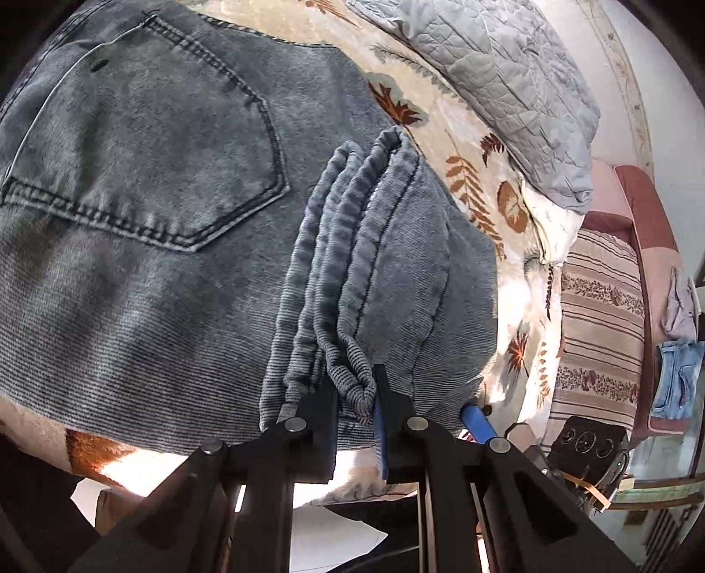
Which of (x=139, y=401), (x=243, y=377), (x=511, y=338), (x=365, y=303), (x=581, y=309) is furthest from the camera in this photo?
(x=581, y=309)

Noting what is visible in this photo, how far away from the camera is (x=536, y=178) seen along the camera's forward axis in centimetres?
43.8

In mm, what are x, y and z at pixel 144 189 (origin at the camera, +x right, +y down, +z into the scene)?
(-80, -44, 75)

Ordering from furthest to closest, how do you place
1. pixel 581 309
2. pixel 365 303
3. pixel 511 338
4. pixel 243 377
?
pixel 581 309, pixel 511 338, pixel 365 303, pixel 243 377

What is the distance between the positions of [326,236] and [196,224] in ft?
0.20

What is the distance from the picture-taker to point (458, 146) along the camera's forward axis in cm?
29.9

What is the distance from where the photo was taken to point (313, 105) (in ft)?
0.44

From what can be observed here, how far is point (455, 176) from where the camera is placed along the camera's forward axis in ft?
0.91

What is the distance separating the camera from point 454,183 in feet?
0.89

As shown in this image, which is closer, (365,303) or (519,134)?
(365,303)

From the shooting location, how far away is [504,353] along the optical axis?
29.6cm

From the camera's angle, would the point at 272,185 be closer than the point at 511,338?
Yes

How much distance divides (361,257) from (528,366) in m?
0.40

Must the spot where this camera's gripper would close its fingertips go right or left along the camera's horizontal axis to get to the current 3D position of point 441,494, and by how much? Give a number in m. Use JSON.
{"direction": "right", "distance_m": 0.022}

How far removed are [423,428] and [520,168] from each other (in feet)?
2.02

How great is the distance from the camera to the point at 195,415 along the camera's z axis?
0.270 ft

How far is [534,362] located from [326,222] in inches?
17.67

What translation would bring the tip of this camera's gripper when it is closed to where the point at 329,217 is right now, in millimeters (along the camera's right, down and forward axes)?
(-11, -78, 0)

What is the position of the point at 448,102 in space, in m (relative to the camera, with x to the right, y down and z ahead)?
(0.147, -0.306, 0.308)

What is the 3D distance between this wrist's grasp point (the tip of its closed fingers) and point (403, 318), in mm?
40

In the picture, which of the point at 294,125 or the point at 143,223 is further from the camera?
the point at 294,125

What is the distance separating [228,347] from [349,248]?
6.9 centimetres

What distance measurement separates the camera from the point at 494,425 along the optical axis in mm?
281

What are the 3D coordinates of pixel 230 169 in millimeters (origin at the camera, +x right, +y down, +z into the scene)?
(-55, -60, 102)

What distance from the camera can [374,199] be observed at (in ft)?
0.43

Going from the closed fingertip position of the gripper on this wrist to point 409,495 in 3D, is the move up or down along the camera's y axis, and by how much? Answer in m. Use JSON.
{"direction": "down", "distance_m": 0.153}

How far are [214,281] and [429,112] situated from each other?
32.1 centimetres
